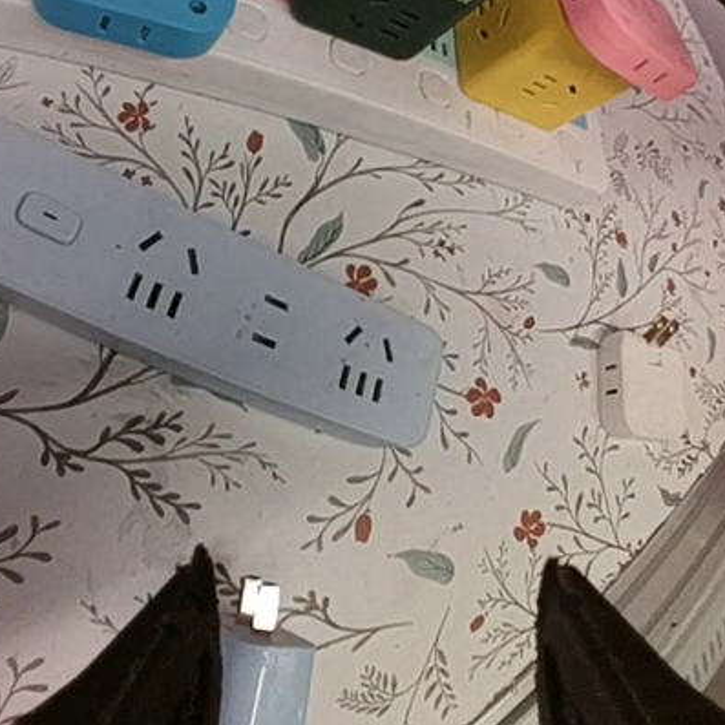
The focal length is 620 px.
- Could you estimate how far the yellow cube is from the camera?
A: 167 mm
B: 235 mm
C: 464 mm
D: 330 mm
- B: 235 mm
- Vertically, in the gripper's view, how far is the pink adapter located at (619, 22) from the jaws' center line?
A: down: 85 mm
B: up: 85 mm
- B: up: 85 mm
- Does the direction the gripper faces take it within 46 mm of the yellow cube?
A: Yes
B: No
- B: No
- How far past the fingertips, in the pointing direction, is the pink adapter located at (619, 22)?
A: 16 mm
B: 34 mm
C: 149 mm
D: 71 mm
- C: 149 mm
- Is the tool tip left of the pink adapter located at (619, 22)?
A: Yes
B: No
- A: Yes
